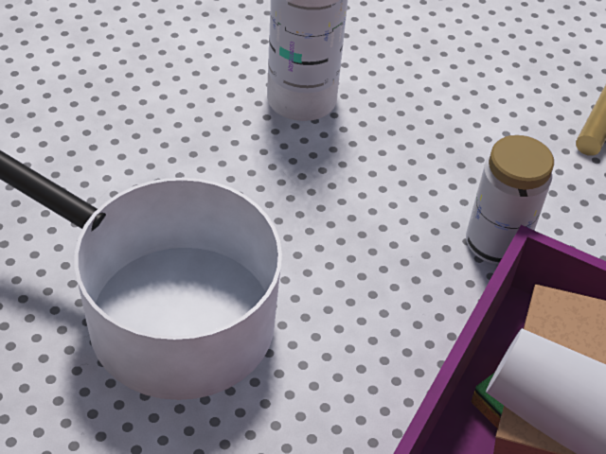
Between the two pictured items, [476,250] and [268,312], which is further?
[476,250]

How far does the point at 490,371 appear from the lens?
3.035 feet

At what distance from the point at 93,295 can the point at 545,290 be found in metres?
0.39

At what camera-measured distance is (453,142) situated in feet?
3.64

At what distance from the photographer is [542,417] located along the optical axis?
77.9 centimetres

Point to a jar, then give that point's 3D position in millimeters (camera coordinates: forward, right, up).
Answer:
[508, 195], at (927, 180, 28)

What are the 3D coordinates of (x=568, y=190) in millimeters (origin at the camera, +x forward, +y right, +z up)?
(1073, 269, 37)

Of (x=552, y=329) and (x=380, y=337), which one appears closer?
(x=552, y=329)

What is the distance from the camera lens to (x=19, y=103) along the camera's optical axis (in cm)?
111.0

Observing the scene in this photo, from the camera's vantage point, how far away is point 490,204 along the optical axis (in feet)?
3.11

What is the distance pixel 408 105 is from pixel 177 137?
0.25m

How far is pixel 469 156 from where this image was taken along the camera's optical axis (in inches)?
43.18

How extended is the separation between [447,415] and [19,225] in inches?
17.20

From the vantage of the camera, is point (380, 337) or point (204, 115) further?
point (204, 115)

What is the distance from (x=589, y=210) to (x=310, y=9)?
34.2cm

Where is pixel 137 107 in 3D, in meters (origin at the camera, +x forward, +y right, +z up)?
(1.116, -0.174, 0.126)

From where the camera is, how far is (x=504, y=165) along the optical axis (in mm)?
921

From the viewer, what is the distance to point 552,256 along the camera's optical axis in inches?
36.75
